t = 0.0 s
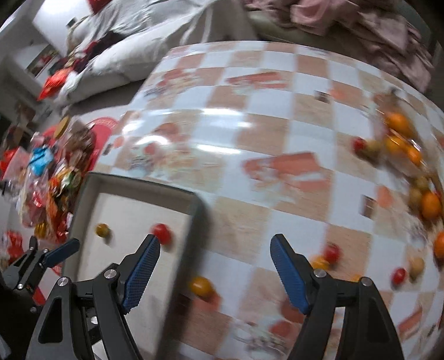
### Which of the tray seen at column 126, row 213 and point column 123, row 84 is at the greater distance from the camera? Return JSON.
{"result": "point column 123, row 84"}

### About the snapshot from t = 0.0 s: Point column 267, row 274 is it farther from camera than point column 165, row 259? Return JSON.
{"result": false}

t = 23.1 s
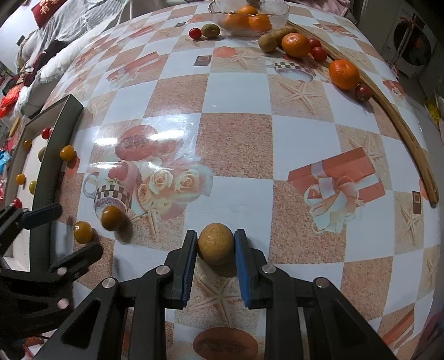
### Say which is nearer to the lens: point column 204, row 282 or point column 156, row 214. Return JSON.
{"result": "point column 204, row 282"}

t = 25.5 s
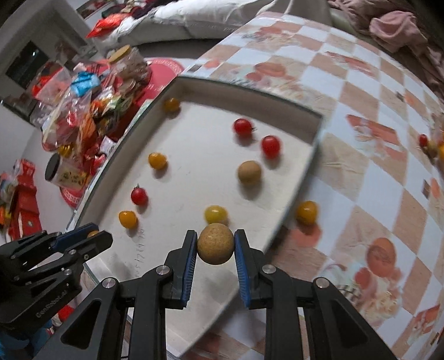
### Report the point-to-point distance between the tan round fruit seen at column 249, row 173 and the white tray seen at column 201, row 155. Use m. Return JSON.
{"result_m": 0.068}

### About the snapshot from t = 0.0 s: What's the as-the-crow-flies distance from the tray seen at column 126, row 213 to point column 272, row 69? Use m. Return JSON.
{"result_m": 0.342}

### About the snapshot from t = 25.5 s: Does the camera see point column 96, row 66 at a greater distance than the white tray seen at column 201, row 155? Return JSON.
{"result": true}

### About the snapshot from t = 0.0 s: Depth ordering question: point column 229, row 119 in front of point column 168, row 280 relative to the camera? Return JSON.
{"result": false}

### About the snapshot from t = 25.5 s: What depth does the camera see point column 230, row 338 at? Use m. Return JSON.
{"result_m": 0.133}

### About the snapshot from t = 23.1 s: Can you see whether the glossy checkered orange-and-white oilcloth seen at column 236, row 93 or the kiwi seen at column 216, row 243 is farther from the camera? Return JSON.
{"result": "glossy checkered orange-and-white oilcloth"}

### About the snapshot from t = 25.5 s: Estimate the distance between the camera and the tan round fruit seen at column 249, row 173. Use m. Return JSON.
{"result_m": 0.167}

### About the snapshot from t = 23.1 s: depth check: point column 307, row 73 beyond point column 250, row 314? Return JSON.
{"result": true}

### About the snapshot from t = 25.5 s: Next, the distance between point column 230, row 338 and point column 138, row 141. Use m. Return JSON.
{"result_m": 0.273}

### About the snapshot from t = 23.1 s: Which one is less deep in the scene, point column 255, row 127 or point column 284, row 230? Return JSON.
{"result": "point column 284, row 230"}

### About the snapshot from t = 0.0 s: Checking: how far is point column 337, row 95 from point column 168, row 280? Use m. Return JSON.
{"result_m": 0.363}

